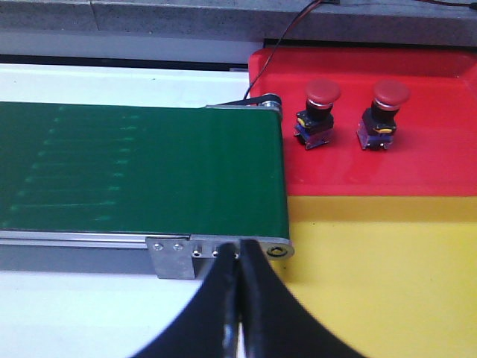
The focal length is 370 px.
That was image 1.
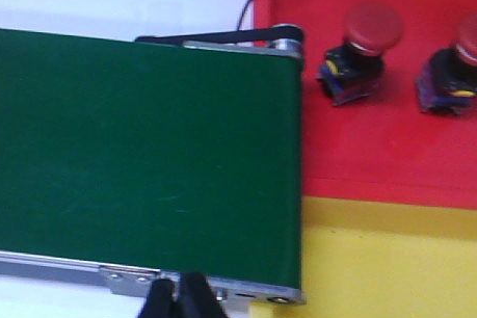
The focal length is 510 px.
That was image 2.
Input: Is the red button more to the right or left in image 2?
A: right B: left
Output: A
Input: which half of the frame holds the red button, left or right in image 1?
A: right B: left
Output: A
